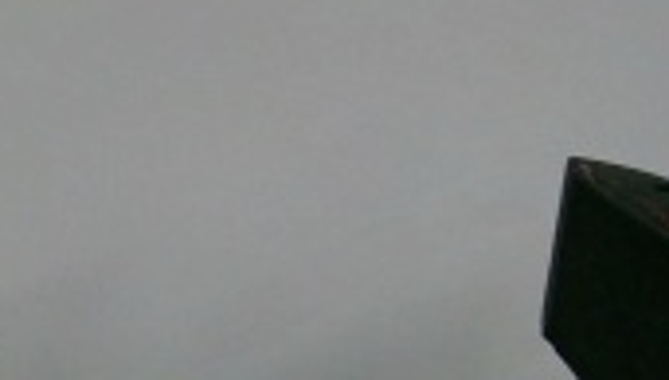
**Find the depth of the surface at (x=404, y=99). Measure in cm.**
19.1 cm

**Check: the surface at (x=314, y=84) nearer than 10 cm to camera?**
nope

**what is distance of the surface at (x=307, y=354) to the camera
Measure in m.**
0.142 m

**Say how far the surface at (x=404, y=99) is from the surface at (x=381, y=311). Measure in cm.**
5.7 cm

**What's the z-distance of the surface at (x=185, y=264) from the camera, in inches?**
5.9 in

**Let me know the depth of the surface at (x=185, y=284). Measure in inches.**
5.8 in

